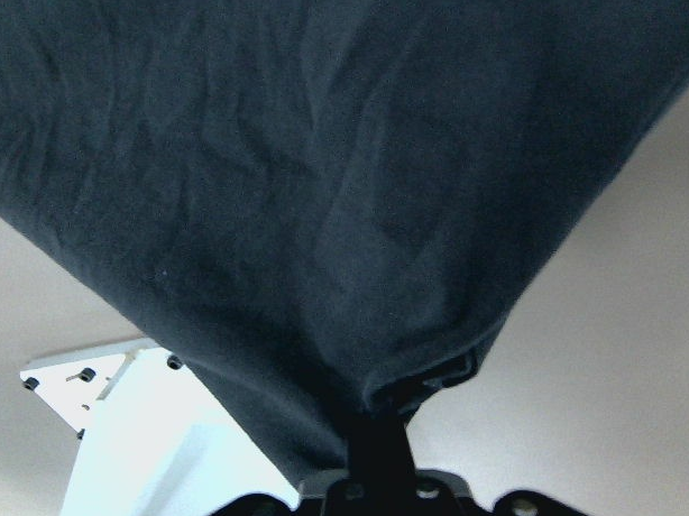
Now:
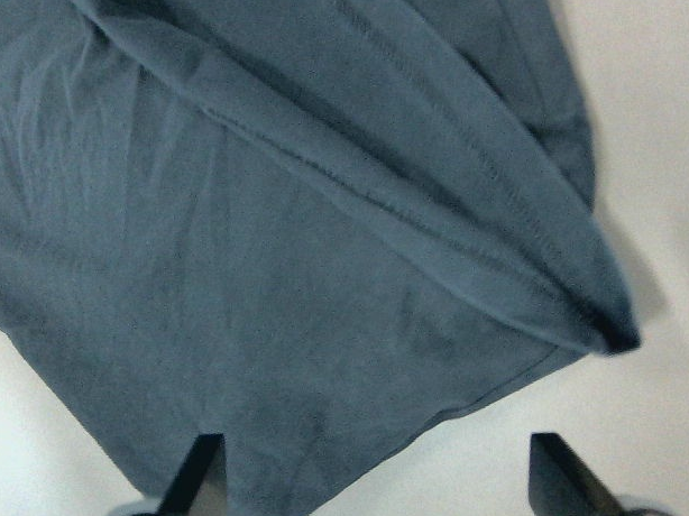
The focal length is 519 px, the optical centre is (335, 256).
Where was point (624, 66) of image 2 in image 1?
out of view
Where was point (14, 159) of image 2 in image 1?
out of view
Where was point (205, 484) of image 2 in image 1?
on the gripper
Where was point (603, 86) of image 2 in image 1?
out of view
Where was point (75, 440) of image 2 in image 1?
out of view
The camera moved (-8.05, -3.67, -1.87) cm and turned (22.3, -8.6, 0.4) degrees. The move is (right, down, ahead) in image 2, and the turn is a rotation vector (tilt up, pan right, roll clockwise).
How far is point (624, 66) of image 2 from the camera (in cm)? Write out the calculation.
Same point in image 1: out of view, so can't triangulate
Depth by eye ~ 19.0 cm
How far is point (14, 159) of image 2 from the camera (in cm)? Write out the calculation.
Same point in image 1: out of view, so can't triangulate
Depth by eye ~ 30.7 cm
